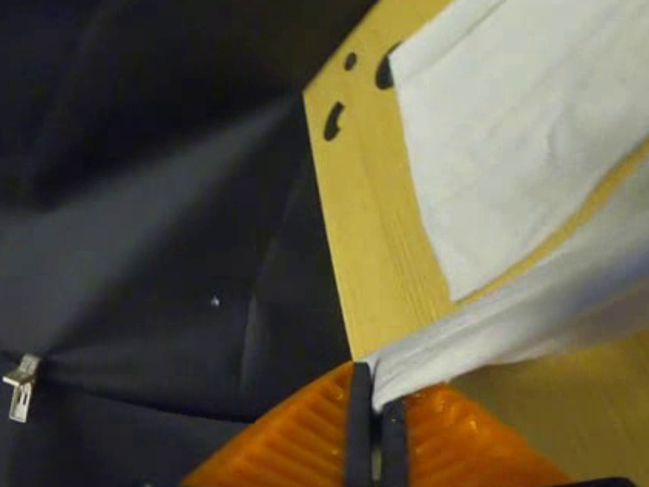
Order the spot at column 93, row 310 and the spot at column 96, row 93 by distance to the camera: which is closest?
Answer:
the spot at column 96, row 93
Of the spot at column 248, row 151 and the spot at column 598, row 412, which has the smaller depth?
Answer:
the spot at column 598, row 412
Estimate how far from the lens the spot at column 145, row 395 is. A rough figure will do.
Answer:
roughly 62 cm
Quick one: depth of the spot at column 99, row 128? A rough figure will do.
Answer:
roughly 53 cm
